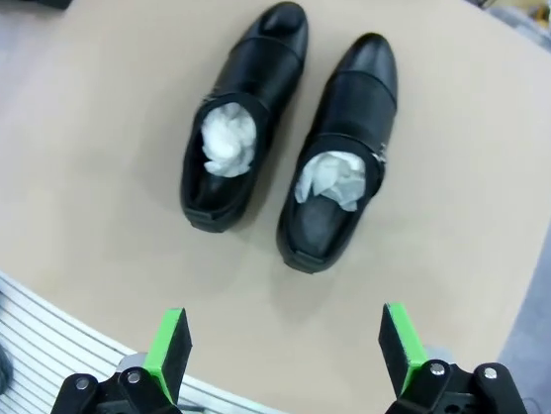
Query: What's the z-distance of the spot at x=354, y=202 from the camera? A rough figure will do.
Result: The depth is 33 centimetres.
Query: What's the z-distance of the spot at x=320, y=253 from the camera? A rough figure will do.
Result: The depth is 32 centimetres.
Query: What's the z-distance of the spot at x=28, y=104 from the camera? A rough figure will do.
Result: The depth is 41 centimetres.
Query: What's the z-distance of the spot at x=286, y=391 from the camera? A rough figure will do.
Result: The depth is 40 centimetres.
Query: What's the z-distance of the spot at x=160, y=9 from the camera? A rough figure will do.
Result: The depth is 41 centimetres.
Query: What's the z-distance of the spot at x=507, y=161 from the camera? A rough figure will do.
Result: The depth is 39 centimetres.
